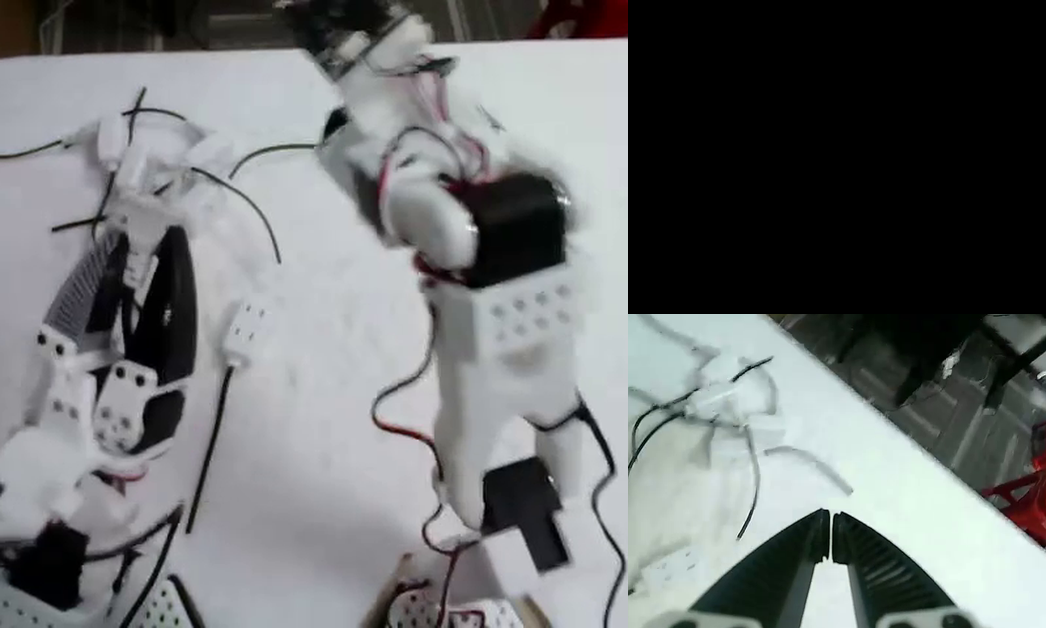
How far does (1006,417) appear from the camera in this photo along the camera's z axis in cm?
192.4

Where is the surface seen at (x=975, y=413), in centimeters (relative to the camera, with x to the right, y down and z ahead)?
(74.9, -31.1, 182.9)

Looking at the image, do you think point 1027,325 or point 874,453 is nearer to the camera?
point 874,453

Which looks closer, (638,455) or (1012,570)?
(638,455)

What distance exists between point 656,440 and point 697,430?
0.153ft

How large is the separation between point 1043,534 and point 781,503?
3.700 feet

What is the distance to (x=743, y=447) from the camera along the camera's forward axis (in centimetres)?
42.8

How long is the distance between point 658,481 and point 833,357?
4.426 feet

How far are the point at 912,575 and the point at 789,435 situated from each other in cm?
38.7

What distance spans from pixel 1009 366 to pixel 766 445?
194.5 cm

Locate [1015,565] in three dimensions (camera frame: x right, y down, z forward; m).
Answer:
(0.275, 0.146, 0.523)

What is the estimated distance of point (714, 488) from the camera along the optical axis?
392mm

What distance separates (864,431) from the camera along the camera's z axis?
520 millimetres

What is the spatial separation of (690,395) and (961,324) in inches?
44.48

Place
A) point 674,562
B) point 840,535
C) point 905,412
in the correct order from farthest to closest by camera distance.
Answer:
point 905,412 > point 674,562 > point 840,535

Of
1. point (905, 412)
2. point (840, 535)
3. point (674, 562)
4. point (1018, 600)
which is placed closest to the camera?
point (840, 535)

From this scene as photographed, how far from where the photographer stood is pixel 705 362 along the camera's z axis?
46.4cm

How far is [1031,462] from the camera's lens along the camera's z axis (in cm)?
182.4

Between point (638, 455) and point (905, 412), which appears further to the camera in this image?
point (905, 412)

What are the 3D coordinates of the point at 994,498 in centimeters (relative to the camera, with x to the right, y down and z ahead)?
(74.0, 12.7, 159.0)

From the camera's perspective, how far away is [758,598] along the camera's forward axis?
0.09 metres

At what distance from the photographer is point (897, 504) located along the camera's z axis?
0.48 meters

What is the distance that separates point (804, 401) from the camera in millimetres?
499
